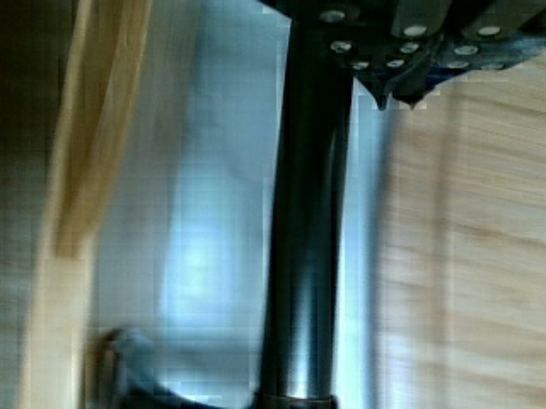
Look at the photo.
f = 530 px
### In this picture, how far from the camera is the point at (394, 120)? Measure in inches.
Looks like 9.0 inches.

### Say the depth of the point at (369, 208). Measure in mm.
The point at (369, 208) sits about 224 millimeters away.

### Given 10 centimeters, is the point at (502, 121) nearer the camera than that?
No

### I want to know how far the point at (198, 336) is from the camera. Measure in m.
Approximately 0.216 meters.

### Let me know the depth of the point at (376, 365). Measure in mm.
213 millimeters.

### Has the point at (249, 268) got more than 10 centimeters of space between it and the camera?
Yes

